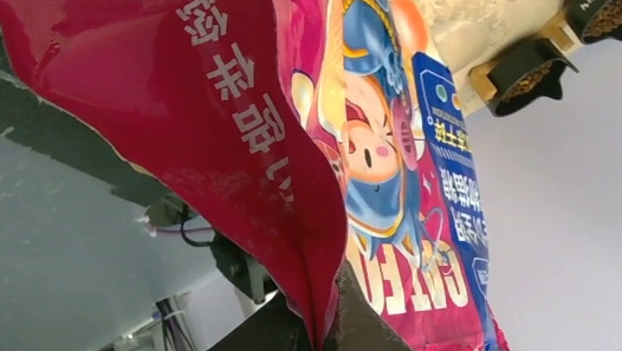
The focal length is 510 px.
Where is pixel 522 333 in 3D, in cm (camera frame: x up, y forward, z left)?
(-24.3, 74.8, -32.4)

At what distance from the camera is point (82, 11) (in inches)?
4.88

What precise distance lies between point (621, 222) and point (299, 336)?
2.700 feet

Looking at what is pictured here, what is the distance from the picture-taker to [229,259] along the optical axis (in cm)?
56.2

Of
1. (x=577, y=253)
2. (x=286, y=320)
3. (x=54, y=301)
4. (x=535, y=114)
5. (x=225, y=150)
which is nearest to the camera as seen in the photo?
(x=286, y=320)

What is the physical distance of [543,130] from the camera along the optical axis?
2.712 ft

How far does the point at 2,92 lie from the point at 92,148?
4.10 inches

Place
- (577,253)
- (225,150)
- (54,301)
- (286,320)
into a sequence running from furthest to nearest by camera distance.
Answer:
(577,253) → (54,301) → (225,150) → (286,320)

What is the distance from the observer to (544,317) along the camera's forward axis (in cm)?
74.6

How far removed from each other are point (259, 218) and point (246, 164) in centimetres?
1.2

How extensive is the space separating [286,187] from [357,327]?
35mm

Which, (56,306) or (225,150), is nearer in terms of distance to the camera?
(225,150)

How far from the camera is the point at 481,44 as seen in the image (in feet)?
2.15

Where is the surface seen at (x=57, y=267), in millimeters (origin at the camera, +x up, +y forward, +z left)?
(-110, 625, 299)

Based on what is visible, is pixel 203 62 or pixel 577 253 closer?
pixel 203 62

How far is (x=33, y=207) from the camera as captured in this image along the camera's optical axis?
0.51 m

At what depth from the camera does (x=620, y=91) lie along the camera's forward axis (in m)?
0.81

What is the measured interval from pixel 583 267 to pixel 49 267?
2.428 ft

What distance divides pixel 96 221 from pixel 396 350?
21.90 inches

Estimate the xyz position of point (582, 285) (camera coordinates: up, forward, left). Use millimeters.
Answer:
(-169, 742, -417)

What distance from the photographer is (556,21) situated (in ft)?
2.23

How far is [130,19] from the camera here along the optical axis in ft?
0.41

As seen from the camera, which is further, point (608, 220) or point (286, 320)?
point (608, 220)
